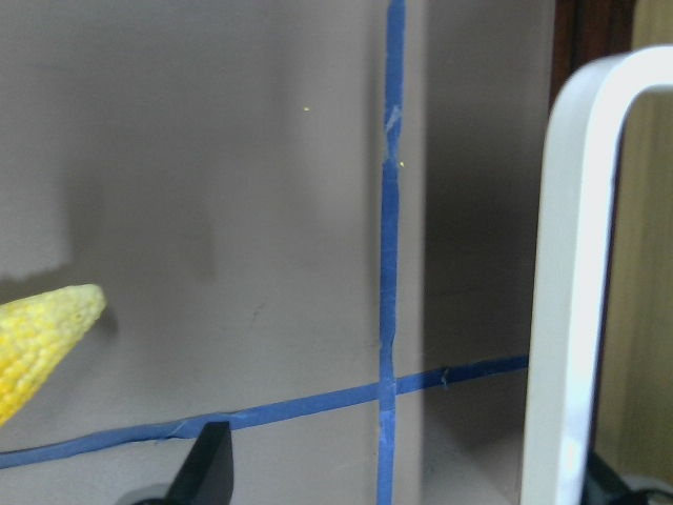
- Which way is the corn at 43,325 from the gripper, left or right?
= left
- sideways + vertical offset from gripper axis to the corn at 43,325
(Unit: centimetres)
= left 11.6 and up 3.1
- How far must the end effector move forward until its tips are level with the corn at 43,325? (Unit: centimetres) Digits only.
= 1.3
